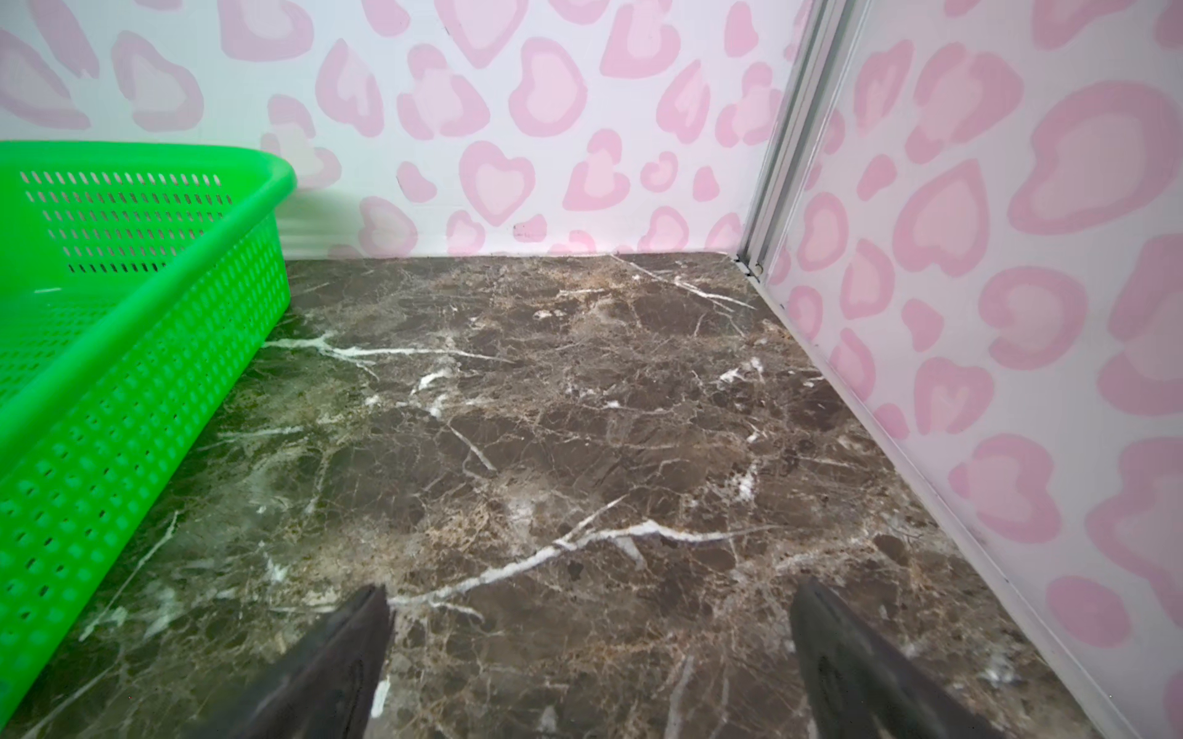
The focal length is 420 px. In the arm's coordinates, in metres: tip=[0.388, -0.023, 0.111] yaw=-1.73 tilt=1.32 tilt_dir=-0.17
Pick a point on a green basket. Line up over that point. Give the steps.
Green basket: pixel (145, 296)
Spot straight below the gripper: (575, 721)
Gap right in the picture ≈ -0.190 m
Gap up in the picture ≈ 0.118 m
Picture right, in the arm's axes = (cos(yaw), sin(yaw)) = (cos(-1.73), sin(-1.73)) = (-0.159, -0.987)
Picture up, in the arm's axes = (-sin(yaw), cos(yaw)) = (0.987, -0.159)
Move = gap right × picture right + gap up × picture up = -0.190 × (-0.159, -0.987) + 0.118 × (0.987, -0.159) = (0.147, 0.169) m
New position = tip + move = (0.388, -0.023) + (0.147, 0.169) = (0.535, 0.146) m
Distance to move = √(0.147² + 0.169²) = 0.224 m
Lined up to begin with (within 0.02 m)? 0.224 ≥ 0.02, so no
